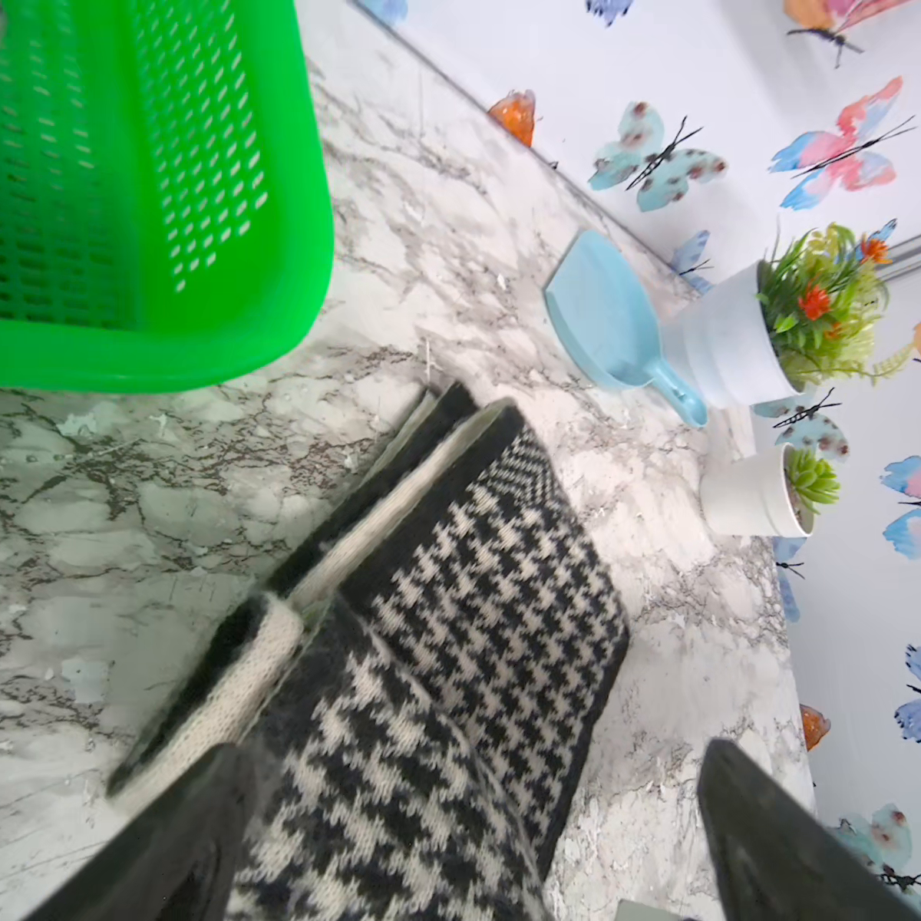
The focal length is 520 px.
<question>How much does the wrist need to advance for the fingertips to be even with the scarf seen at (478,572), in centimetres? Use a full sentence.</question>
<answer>The forward distance from the fingertips along the gripper's axis to the scarf seen at (478,572) is 16.7 centimetres.</answer>
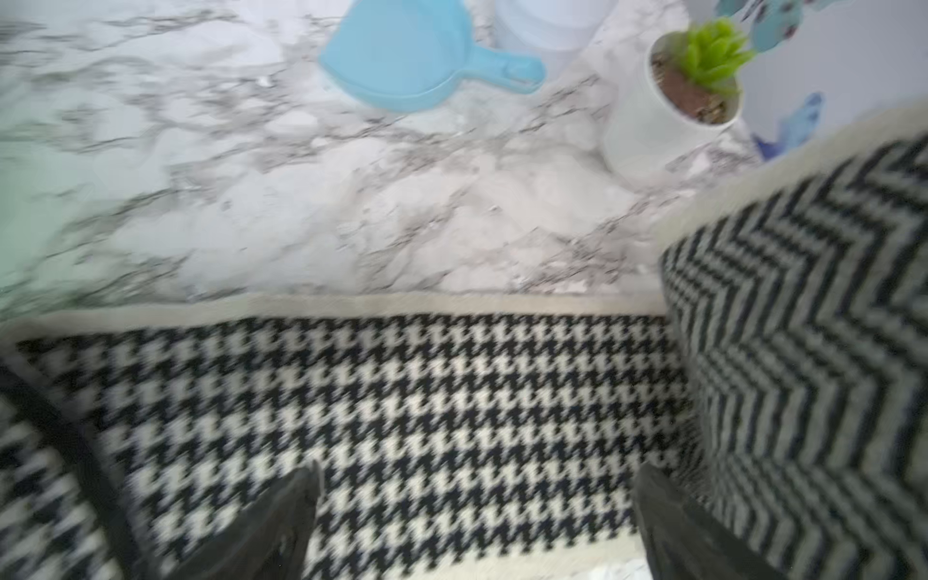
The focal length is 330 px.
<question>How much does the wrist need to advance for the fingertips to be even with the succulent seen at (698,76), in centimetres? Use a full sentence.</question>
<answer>The forward distance from the fingertips along the gripper's axis to the succulent seen at (698,76) is 24.1 centimetres.</answer>
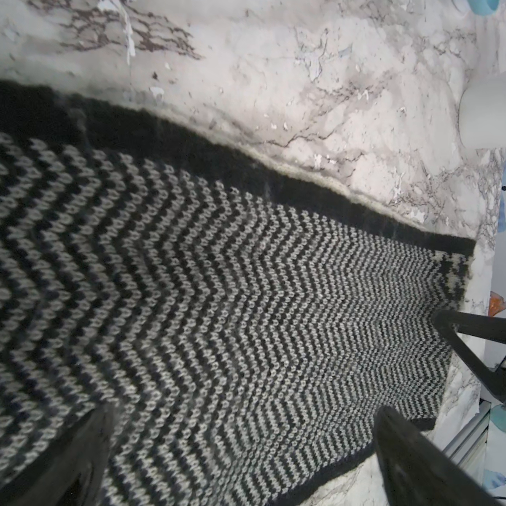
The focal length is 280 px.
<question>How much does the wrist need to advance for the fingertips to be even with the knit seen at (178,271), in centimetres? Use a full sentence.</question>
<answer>The forward distance from the fingertips along the gripper's axis to the knit seen at (178,271) is 6.0 centimetres.</answer>
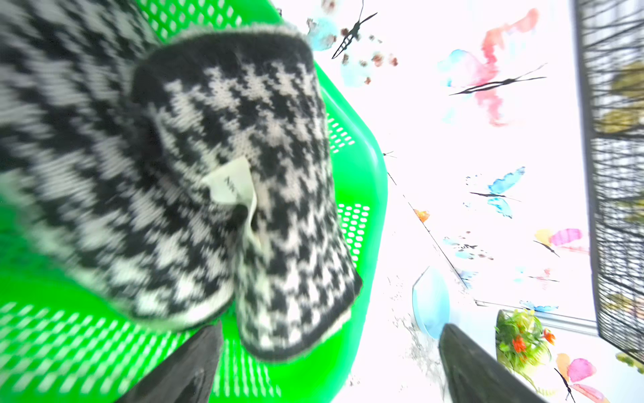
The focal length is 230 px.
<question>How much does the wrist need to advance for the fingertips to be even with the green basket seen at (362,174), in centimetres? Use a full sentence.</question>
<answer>The forward distance from the fingertips along the gripper's axis to the green basket seen at (362,174) is 19.3 centimetres.</answer>
